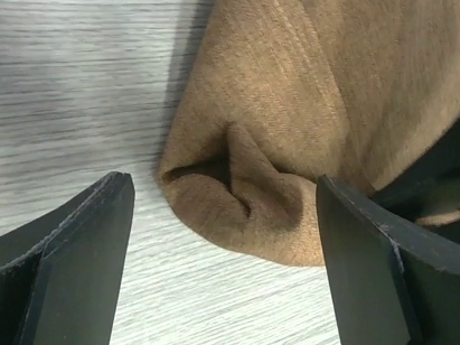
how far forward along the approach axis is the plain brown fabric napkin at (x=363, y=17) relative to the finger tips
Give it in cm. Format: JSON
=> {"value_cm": 9.5}
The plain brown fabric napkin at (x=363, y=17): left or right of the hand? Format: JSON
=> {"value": "right"}
